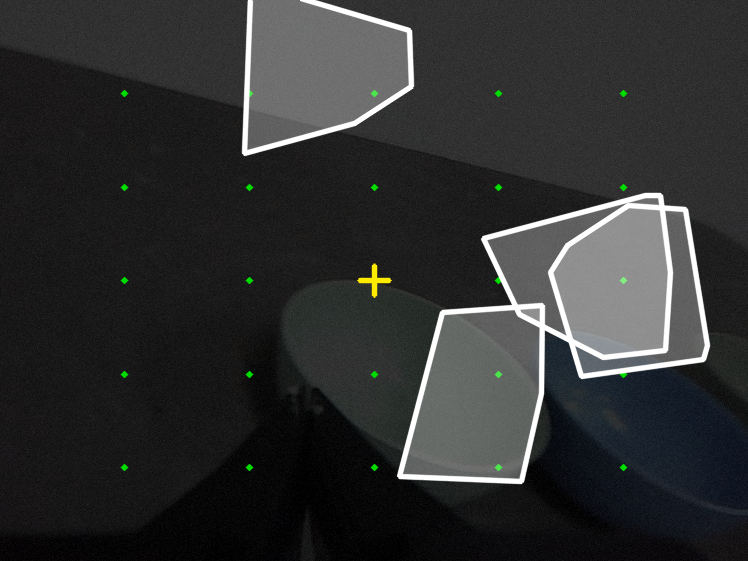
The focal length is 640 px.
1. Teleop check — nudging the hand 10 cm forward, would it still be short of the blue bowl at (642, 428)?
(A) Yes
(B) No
A
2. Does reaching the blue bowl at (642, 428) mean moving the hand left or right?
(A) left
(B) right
B
